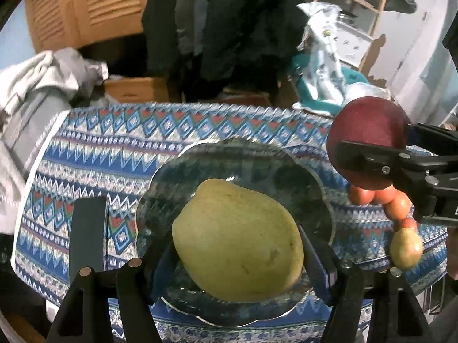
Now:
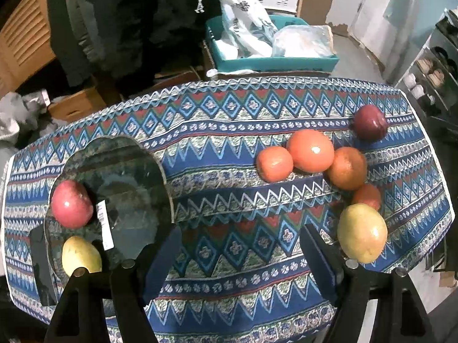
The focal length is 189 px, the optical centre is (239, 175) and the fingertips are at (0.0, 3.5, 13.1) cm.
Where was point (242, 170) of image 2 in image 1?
[340, 192]
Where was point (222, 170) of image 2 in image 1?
[330, 189]
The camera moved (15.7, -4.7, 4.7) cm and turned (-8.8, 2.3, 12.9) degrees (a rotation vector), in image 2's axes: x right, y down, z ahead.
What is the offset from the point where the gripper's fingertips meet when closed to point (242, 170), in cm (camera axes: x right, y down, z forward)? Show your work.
Match in image 1: (340, 192)
Lens distortion: too large to triangulate
Depth by eye ≈ 25.0 cm
Right of the camera = (x − centre x) × depth / focal length = (242 − 239) × 25.0 / 189 = 0.4 cm
Down from the camera = (y − centre y) × depth / focal length = (170 − 175) × 25.0 / 189 = -0.7 cm
Offset = (right, down, depth) − fingertips = (0.4, -0.7, 25.0) − (0.0, 3.5, 13.1) = (0.4, -4.2, 11.9) cm
Between the fingers? no
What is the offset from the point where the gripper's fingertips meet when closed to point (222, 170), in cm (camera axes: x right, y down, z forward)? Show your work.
Match in image 1: (330, 189)
Lens distortion: too large to triangulate
Depth by eye ≈ 24.1 cm
Right of the camera = (x − centre x) × depth / focal length = (222 − 239) × 24.1 / 189 = -2.2 cm
Down from the camera = (y − centre y) × depth / focal length = (170 − 175) × 24.1 / 189 = -0.6 cm
Offset = (right, down, depth) − fingertips = (-2.2, -0.6, 24.1) − (0.0, 3.5, 13.1) = (-2.2, -4.1, 11.0) cm
Between the fingers? no
